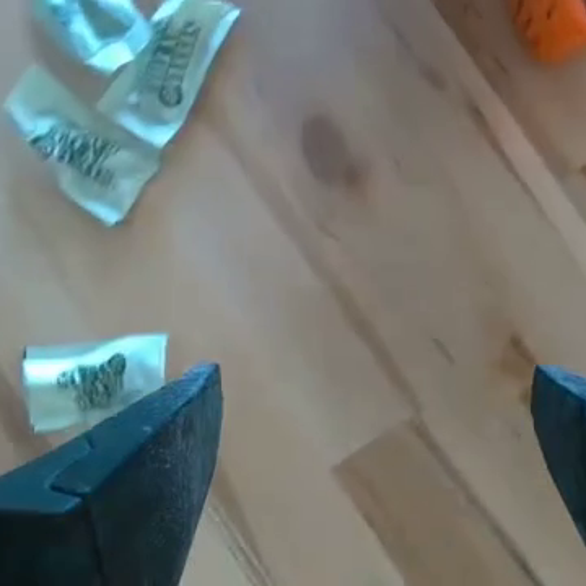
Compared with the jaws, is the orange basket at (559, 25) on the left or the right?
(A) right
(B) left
A
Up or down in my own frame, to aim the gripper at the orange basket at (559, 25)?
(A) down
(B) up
B
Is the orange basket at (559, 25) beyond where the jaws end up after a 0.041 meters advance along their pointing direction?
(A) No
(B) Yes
B
